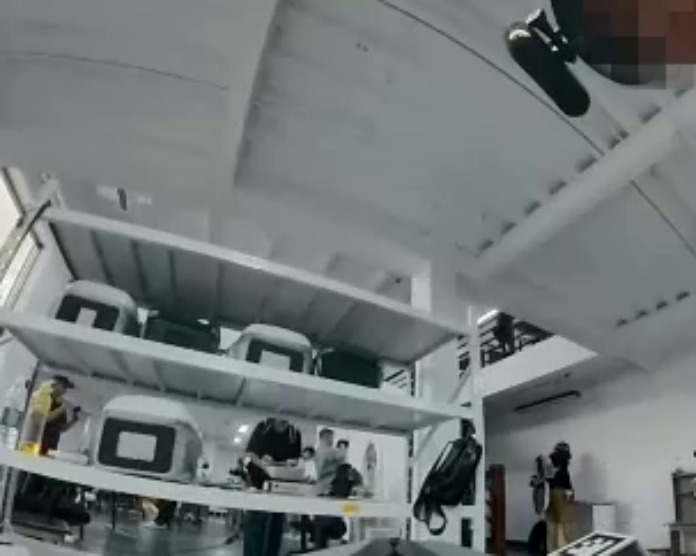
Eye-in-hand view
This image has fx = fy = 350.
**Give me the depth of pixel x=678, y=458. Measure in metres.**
2.9

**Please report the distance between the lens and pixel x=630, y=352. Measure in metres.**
3.6

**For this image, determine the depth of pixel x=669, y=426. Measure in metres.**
3.3

